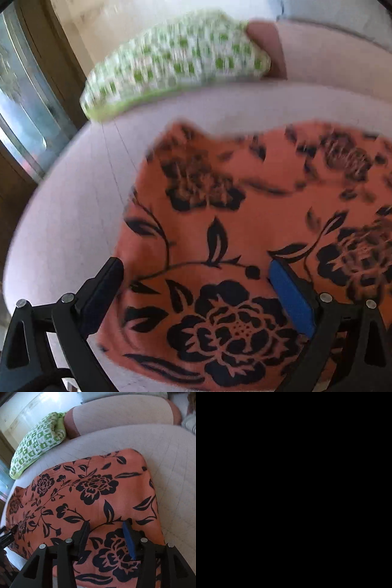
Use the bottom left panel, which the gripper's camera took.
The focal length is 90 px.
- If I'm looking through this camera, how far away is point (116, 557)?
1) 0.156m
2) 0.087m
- 2)
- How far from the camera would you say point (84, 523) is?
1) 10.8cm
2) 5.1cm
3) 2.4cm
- 1)
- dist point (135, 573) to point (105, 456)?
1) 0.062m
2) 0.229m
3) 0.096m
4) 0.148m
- 2)
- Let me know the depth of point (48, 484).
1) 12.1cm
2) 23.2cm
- 2)
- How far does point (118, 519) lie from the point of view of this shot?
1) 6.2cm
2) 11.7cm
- 2)
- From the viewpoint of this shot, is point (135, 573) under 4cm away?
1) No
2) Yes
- 1)
